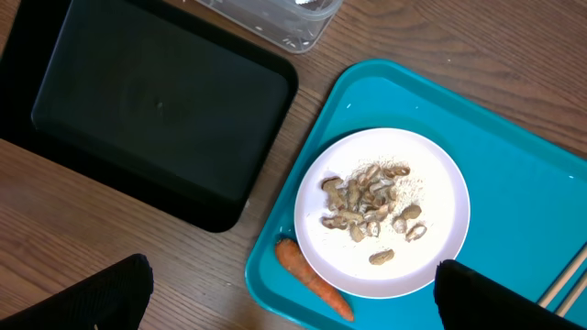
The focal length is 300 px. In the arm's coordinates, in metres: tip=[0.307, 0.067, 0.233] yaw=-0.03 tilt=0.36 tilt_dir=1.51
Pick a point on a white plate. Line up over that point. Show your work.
White plate: at (380, 145)
Going straight down, the gripper lands at: (291, 177)
Error right in the image ≈ 0.094 m
Error up in the image ≈ 0.035 m
Image right, in the arm's axes = (cos(yaw), sin(yaw)) = (cos(-0.03), sin(-0.03)) = (1.000, -0.030)
Image up, in the arm's axes = (-sin(yaw), cos(yaw)) = (0.030, 1.000)
Move = error right * image right + error up * image up = 0.094 * (1.000, -0.030) + 0.035 * (0.030, 1.000) = (0.095, 0.032) m
Goal = tip + move = (0.307, 0.067) + (0.095, 0.032) = (0.402, 0.099) m
Length of the move = sqrt(0.095^2 + 0.032^2) = 0.100 m
Lined up before moving (within 0.02 m)? 0.100 >= 0.02, so no
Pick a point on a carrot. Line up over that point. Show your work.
Carrot: at (288, 252)
Going straight down, the gripper lands at: (291, 177)
Error right in the image ≈ -0.003 m
Error up in the image ≈ -0.078 m
Image right, in the arm's axes = (cos(yaw), sin(yaw)) = (cos(-0.03), sin(-0.03)) = (1.000, -0.030)
Image up, in the arm's axes = (-sin(yaw), cos(yaw)) = (0.030, 1.000)
Move = error right * image right + error up * image up = -0.003 * (1.000, -0.030) + (-0.078) * (0.030, 1.000) = (-0.005, -0.078) m
Goal = tip + move = (0.307, 0.067) + (-0.005, -0.078) = (0.302, -0.011) m
Length of the move = sqrt((-0.005)^2 + (-0.078)^2) = 0.078 m
Lined up before moving (within 0.02 m)? 0.078 >= 0.02, so no
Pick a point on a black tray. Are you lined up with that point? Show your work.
Black tray: at (145, 99)
Going straight down, the gripper lands at: (291, 177)
Error right in the image ≈ -0.160 m
Error up in the image ≈ 0.081 m
Image right, in the arm's axes = (cos(yaw), sin(yaw)) = (cos(-0.03), sin(-0.03)) = (1.000, -0.030)
Image up, in the arm's axes = (-sin(yaw), cos(yaw)) = (0.030, 1.000)
Move = error right * image right + error up * image up = -0.160 * (1.000, -0.030) + 0.081 * (0.030, 1.000) = (-0.158, 0.086) m
Goal = tip + move = (0.307, 0.067) + (-0.158, 0.086) = (0.149, 0.153) m
Length of the move = sqrt((-0.158)^2 + 0.086^2) = 0.180 m
Lined up (within 0.02 m)? 0.180 >= 0.02, so no
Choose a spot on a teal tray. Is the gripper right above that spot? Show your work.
Teal tray: at (525, 175)
Going straight down, the gripper lands at: (291, 177)
Error right in the image ≈ 0.260 m
Error up in the image ≈ 0.003 m
Image right, in the arm's axes = (cos(yaw), sin(yaw)) = (cos(-0.03), sin(-0.03)) = (1.000, -0.030)
Image up, in the arm's axes = (-sin(yaw), cos(yaw)) = (0.030, 1.000)
Move = error right * image right + error up * image up = 0.260 * (1.000, -0.030) + 0.003 * (0.030, 1.000) = (0.260, -0.005) m
Goal = tip + move = (0.307, 0.067) + (0.260, -0.005) = (0.567, 0.062) m
Length of the move = sqrt(0.260^2 + (-0.005)^2) = 0.260 m
Lined up (within 0.02 m)? 0.260 >= 0.02, so no
